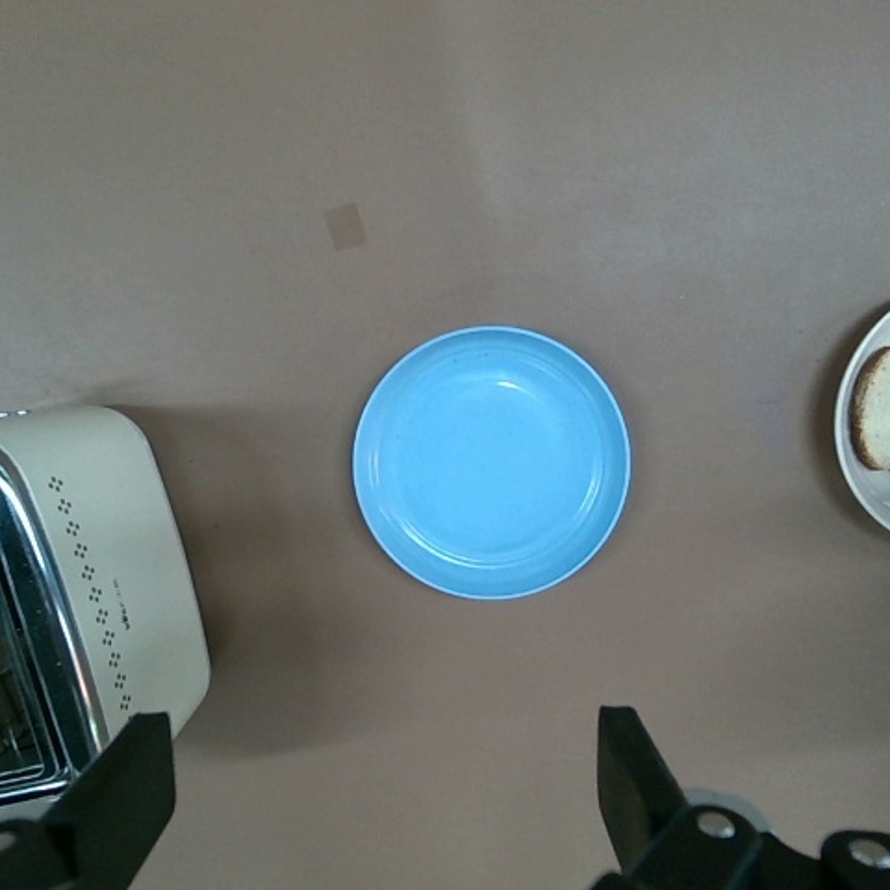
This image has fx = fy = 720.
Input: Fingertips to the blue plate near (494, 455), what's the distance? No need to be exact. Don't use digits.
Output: thirty-eight centimetres
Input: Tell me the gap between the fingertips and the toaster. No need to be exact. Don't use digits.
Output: twenty-nine centimetres
